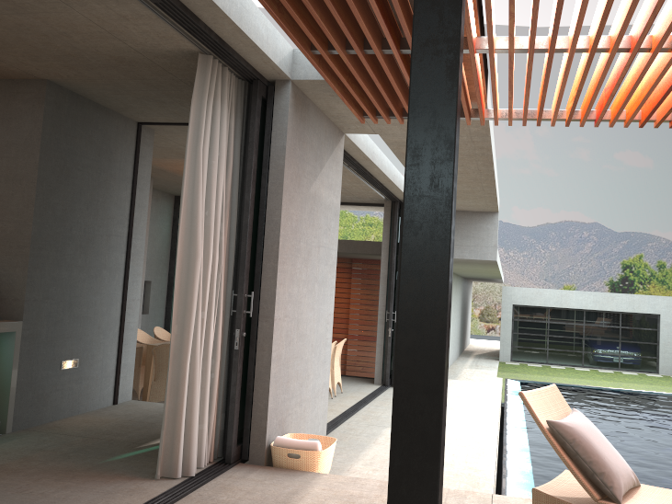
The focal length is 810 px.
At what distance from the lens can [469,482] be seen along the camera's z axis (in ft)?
24.6

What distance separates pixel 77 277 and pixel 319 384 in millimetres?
2502

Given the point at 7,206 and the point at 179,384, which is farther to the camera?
the point at 7,206

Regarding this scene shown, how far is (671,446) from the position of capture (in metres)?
10.3

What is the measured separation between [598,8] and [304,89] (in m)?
2.96

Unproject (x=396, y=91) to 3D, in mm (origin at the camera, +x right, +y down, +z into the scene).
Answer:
(430, -1140, 5727)

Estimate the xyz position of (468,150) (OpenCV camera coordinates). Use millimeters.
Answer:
(1469, -1132, 9031)

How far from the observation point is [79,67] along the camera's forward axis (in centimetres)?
632

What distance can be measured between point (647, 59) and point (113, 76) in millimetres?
4094

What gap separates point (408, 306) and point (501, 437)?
15.8 m

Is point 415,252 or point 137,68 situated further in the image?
point 137,68

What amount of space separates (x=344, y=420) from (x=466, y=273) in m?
16.4

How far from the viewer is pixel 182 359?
5.57 m

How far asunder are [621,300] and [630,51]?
26928 millimetres

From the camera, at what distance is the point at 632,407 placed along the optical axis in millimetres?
13879

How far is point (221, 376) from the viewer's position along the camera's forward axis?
6.21m

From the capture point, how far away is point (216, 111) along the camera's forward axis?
231 inches

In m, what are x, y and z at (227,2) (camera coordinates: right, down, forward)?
(-0.66, -1.52, 4.83)

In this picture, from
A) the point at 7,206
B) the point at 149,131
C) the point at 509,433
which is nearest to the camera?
the point at 7,206

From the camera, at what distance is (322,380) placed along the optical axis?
8.03 metres

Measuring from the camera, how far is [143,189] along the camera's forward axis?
28.7 feet

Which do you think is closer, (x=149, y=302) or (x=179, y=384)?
(x=179, y=384)

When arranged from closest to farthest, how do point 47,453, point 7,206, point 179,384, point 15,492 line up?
1. point 15,492
2. point 179,384
3. point 47,453
4. point 7,206
